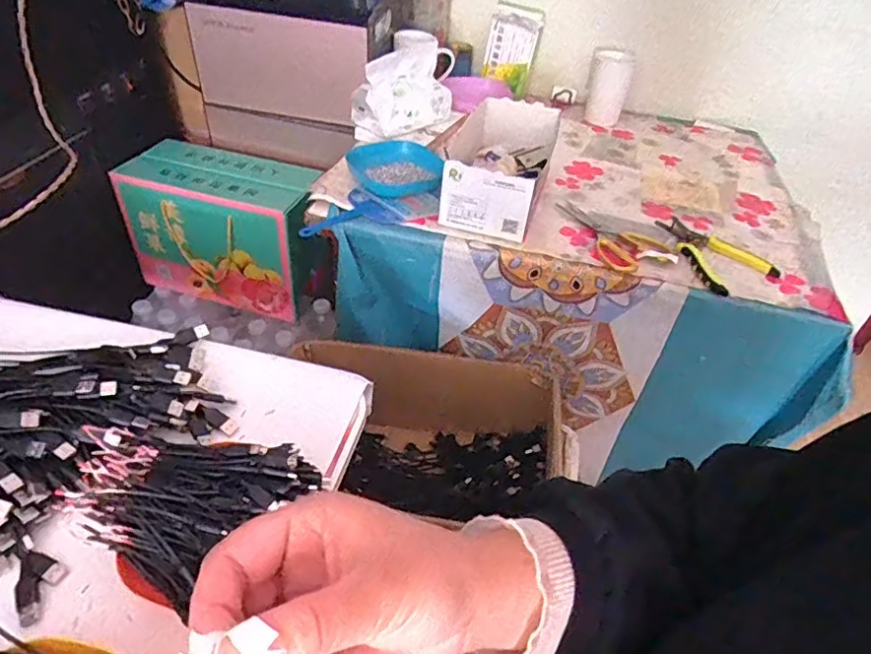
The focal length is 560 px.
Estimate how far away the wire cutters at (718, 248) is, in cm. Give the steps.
Edges: (656, 221), (780, 278)
True span ~ 19.0 cm
Span in the image = sqrt((780 - 656)**2 + (278 - 221)**2) = 136 px
Distance from the camera = focal length * true span / span in the image = 560 * 19.0 / 136 = 78.2 cm
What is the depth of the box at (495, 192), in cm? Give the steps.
Edges: (511, 100), (479, 235)
True span ~ 20.7 cm
Span in the image = sqrt((511 - 479)**2 + (235 - 100)**2) = 139 px
Distance from the camera = focal length * true span / span in the image = 560 * 20.7 / 139 = 83.4 cm
